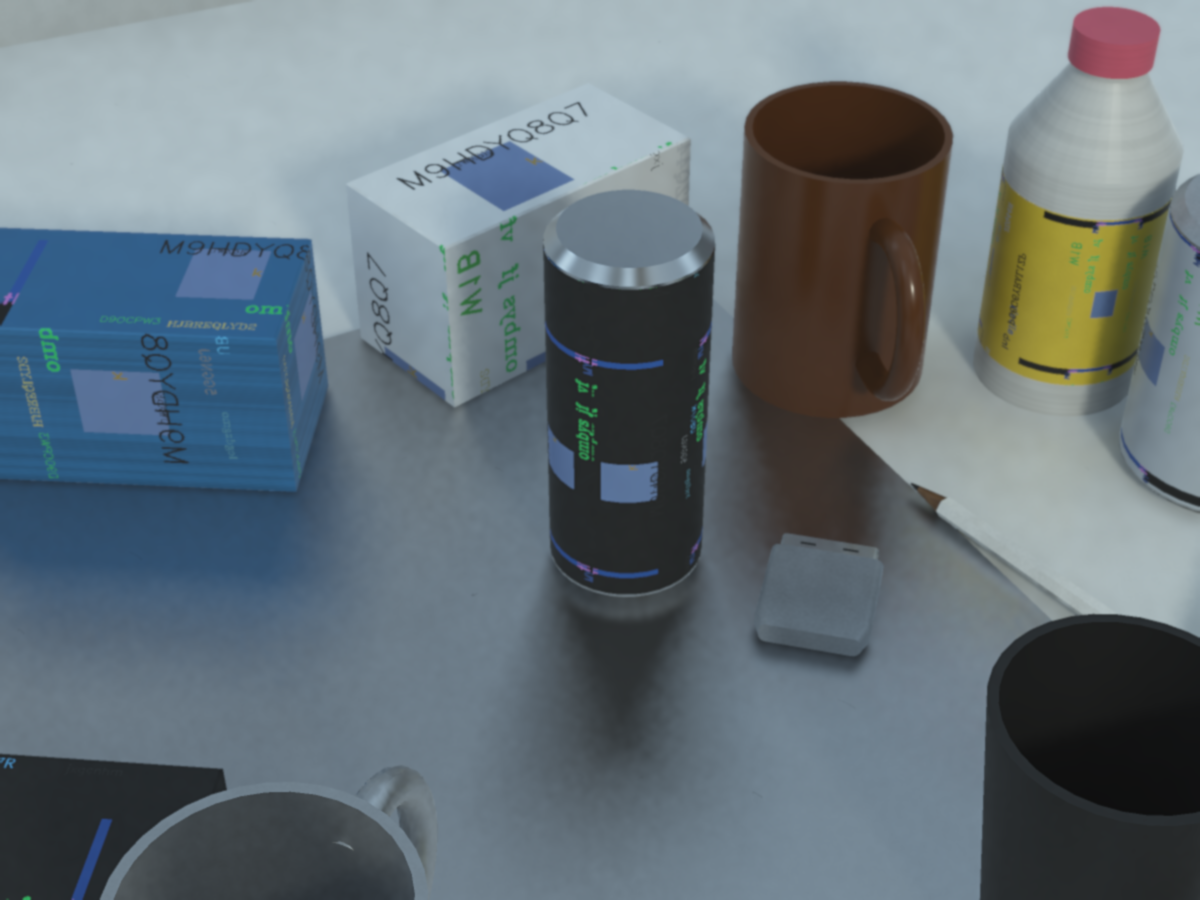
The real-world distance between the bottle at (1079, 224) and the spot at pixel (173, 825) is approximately 39.6 cm.
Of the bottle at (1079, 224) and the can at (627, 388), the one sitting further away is the bottle.
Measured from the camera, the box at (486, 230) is 68.5 cm away.
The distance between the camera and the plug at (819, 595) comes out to 62.5 cm.
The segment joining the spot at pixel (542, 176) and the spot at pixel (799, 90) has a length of 10.3 cm.
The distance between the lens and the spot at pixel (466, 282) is 69.1 cm.
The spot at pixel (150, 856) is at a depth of 43.0 cm.
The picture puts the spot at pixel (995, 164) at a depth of 87.1 cm.
